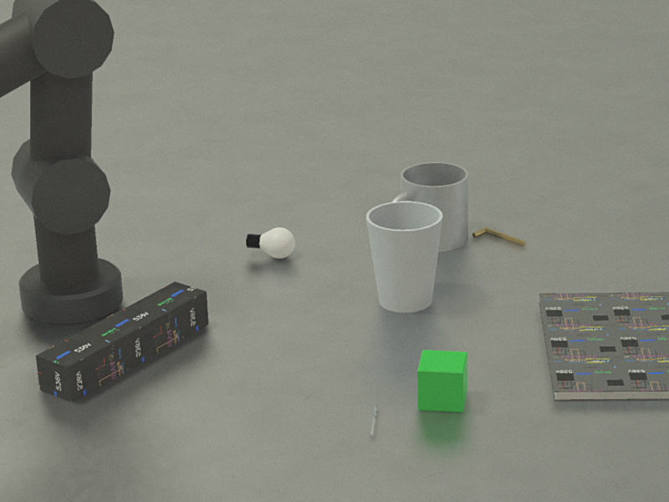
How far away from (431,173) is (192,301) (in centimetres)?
37.6

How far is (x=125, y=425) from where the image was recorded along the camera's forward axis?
1.654m

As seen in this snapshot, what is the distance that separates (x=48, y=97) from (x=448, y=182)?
1.666 ft

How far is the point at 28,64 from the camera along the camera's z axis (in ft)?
5.712

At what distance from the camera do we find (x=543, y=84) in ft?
8.323

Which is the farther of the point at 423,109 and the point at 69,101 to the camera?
the point at 423,109

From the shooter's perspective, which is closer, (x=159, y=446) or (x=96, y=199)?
(x=159, y=446)

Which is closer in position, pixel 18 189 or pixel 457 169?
pixel 18 189

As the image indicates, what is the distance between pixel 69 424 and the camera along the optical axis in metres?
1.659

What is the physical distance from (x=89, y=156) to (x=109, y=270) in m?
0.140

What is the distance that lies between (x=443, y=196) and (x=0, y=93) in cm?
52.3

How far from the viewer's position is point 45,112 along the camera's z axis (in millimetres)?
1784

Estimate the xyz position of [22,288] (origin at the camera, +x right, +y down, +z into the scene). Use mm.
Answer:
(-335, 40, 1867)

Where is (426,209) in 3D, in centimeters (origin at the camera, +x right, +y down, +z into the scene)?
(9.9, -4.5, 186.9)

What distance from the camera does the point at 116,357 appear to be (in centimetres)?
173.7

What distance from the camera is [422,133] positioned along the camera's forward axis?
7.750 ft

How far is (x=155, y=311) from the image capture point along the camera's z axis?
1.788m
